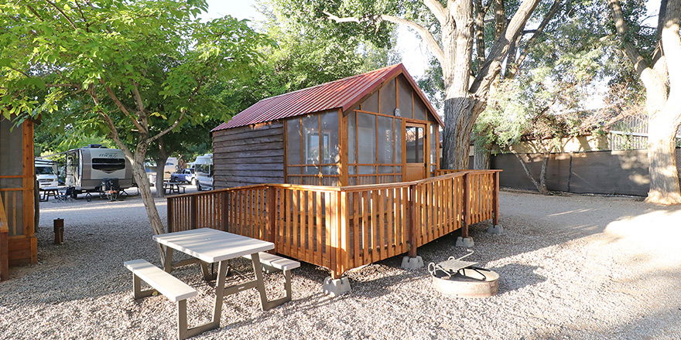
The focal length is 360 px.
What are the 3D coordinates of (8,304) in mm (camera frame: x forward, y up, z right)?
(3766, -1419, -3505)

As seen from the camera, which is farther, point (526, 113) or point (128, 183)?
point (128, 183)

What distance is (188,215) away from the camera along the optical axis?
6.44 m

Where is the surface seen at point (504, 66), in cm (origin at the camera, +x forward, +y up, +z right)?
(1480, 433, 680)

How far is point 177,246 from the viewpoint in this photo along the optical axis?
3.57m

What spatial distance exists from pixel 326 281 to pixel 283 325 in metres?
0.90

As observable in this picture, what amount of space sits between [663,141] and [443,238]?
9.96 meters

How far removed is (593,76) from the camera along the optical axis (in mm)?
12828

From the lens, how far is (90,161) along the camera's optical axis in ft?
51.0

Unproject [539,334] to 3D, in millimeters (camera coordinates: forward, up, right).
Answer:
(3021, -1401, 1690)

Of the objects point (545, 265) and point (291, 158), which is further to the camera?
point (291, 158)

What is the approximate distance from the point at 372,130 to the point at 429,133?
215 cm

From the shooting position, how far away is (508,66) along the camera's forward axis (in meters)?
14.6

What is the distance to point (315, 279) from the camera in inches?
179

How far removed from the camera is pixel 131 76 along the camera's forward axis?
170 inches

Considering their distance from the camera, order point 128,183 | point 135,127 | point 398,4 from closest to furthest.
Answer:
point 135,127, point 398,4, point 128,183

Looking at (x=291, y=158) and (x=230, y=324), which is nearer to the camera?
(x=230, y=324)

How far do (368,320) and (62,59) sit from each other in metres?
4.32

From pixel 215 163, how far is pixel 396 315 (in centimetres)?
920

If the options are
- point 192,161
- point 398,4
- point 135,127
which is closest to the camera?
point 135,127

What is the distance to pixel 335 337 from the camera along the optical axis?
9.80 ft

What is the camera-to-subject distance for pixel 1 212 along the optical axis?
4750mm

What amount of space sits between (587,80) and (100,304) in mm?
15038
